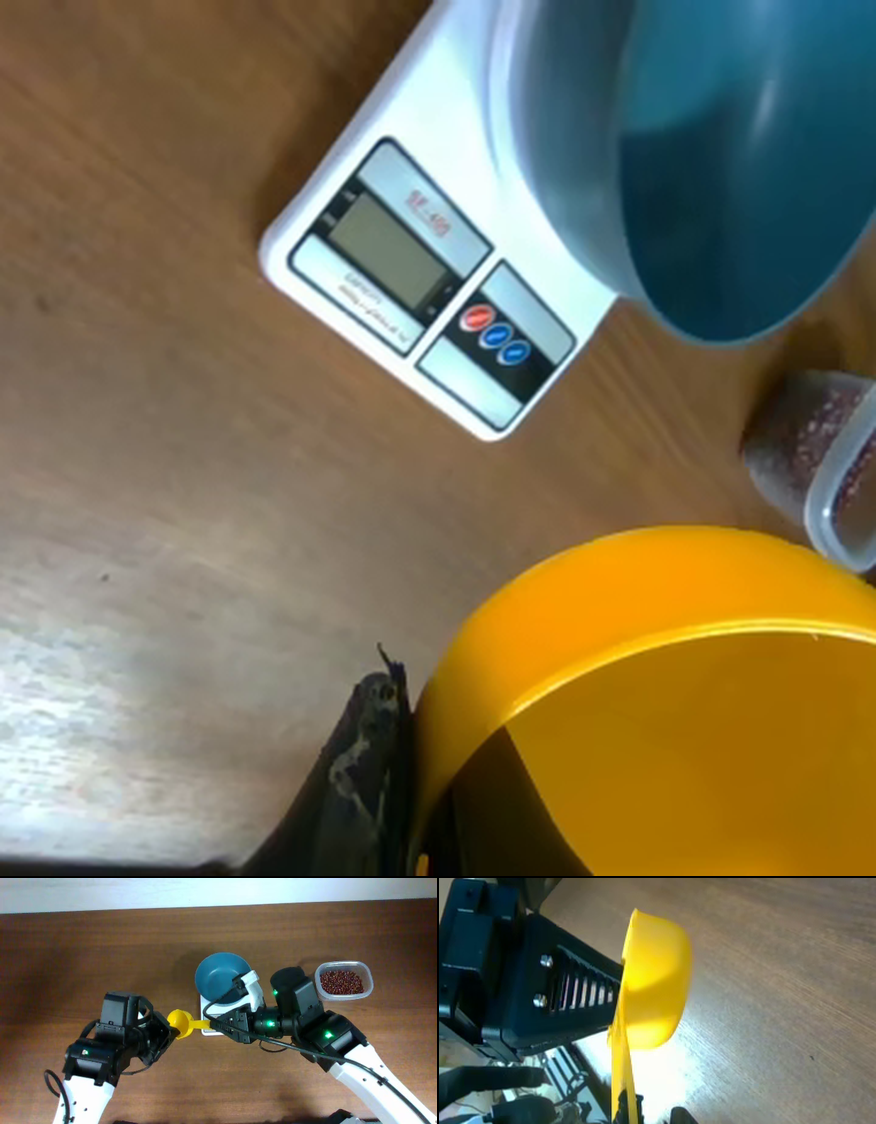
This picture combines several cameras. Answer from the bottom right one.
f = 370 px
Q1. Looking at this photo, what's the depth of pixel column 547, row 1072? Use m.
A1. ~0.609 m

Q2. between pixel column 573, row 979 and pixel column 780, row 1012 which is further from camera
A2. pixel column 780, row 1012

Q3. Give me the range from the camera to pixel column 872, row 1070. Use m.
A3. ~0.312 m

